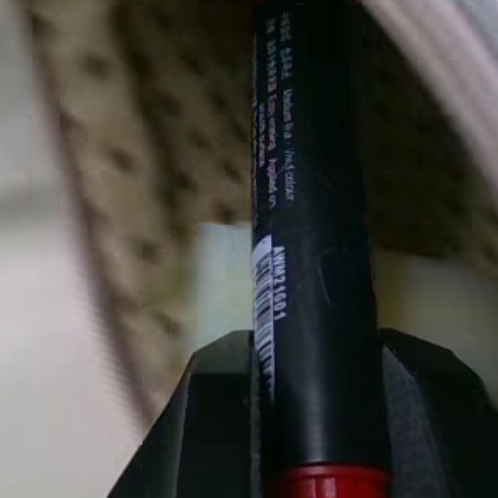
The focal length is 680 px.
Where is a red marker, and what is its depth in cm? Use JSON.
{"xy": [315, 342], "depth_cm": 9.1}
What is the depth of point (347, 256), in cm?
9.8
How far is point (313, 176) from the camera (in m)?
0.103
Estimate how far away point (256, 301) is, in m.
0.099
